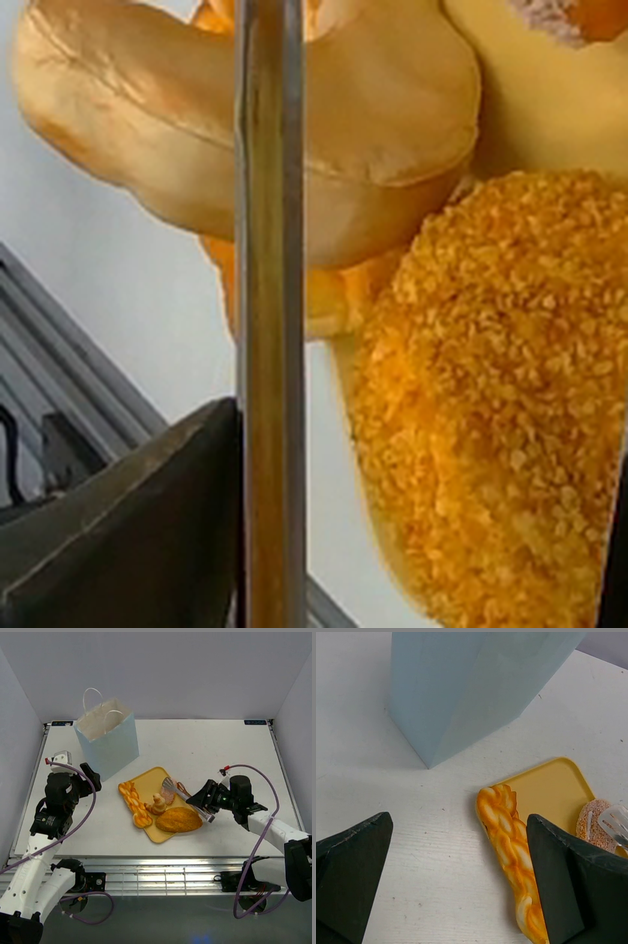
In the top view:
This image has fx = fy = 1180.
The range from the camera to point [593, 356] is 17.8 centimetres.
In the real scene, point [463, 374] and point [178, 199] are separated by 7.1 centimetres, point to point.
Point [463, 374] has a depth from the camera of 19.0 centimetres.
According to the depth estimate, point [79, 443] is 64.7 centimetres from the camera.
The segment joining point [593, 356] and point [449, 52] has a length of 12.1 centimetres.
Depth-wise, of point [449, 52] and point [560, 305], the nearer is point [560, 305].
